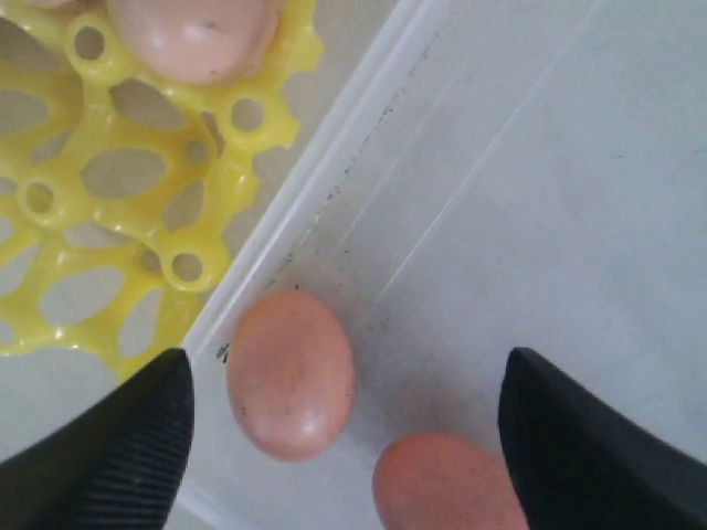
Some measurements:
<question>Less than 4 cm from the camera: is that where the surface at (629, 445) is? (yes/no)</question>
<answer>No</answer>
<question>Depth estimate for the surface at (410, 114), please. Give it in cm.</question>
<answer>19.1 cm</answer>
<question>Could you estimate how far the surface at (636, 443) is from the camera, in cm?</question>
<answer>8.3 cm</answer>
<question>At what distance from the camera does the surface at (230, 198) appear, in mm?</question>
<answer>174 mm</answer>
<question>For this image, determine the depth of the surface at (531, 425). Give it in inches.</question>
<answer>4.1 in</answer>
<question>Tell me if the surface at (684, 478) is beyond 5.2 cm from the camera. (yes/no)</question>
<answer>Yes</answer>
